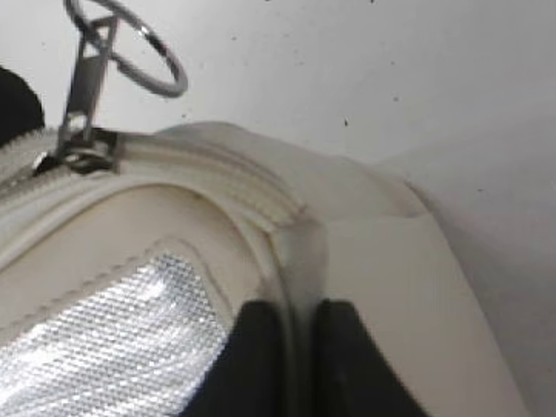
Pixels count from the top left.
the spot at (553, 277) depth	9 inches.
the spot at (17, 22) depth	12 inches.
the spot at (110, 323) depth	5 inches.
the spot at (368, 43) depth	10 inches.
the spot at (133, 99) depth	11 inches.
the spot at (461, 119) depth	9 inches.
